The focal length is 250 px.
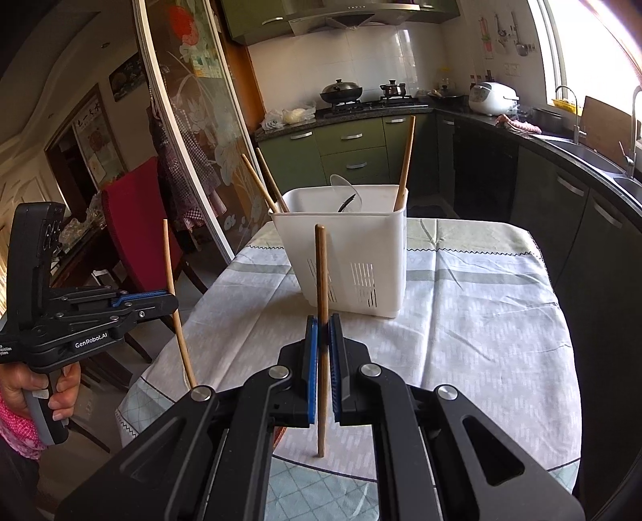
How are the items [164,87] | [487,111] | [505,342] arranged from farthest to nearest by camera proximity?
1. [487,111]
2. [164,87]
3. [505,342]

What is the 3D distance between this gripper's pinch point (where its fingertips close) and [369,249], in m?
0.129

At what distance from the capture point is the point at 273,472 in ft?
0.600

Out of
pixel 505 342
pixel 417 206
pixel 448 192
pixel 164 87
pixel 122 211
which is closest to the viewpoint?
pixel 505 342

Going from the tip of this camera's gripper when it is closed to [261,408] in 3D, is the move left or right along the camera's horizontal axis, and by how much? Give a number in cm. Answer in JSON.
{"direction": "left", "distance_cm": 1.8}

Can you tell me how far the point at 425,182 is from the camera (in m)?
1.684

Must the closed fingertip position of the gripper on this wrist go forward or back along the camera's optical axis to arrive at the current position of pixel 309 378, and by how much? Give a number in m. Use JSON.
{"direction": "back", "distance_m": 0.051}

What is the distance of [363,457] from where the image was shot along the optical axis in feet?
0.598

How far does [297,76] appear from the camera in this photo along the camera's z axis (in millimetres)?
1619

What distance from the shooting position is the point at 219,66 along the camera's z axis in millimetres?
1036

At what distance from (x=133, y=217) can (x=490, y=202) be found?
1.655 meters

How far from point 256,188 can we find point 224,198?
494mm

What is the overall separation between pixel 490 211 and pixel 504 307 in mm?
1077

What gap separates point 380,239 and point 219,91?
1418 mm

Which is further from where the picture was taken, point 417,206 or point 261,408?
point 417,206

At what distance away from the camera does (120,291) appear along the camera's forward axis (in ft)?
0.554

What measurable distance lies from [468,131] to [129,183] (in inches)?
63.45

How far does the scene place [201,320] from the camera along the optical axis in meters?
0.380

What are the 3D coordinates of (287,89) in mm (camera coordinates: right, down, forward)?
(-260, -1476, 1690)

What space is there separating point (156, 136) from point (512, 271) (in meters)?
1.366

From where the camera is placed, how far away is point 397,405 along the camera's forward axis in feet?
0.202

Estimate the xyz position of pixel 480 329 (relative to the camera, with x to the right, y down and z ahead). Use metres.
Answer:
(0.200, 0.080, 0.252)

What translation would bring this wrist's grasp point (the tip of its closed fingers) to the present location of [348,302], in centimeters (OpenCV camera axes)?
(3.6, 1.2, 18.2)

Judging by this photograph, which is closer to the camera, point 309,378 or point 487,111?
point 309,378

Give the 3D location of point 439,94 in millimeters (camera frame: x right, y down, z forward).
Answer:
(836, -1181, 1268)

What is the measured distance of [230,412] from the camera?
0.214ft

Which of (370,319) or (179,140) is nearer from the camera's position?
(370,319)
